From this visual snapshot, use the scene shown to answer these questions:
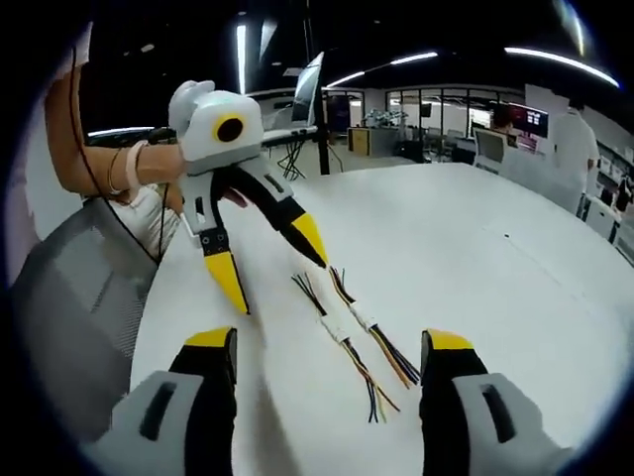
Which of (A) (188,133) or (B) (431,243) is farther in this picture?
(B) (431,243)

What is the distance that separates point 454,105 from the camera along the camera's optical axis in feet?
12.296

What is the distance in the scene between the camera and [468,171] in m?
0.694

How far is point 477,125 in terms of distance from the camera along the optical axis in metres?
3.275

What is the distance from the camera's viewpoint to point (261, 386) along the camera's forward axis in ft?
0.440

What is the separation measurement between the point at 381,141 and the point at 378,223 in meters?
4.793

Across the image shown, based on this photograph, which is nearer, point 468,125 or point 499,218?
point 499,218

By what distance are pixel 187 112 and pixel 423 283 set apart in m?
0.297

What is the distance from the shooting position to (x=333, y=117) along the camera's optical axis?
522.3 cm

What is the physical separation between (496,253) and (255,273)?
0.366m

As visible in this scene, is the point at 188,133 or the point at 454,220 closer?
the point at 188,133

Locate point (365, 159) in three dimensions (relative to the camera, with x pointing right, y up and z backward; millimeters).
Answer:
(915, 1750, -4266)

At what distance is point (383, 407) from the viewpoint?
0.370ft

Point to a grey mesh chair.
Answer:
(69,297)

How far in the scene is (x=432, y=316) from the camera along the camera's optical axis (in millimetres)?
179

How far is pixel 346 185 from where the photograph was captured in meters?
0.532

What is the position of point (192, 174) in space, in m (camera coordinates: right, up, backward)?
(-0.118, 0.059, -0.154)

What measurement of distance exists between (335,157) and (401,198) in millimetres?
4165
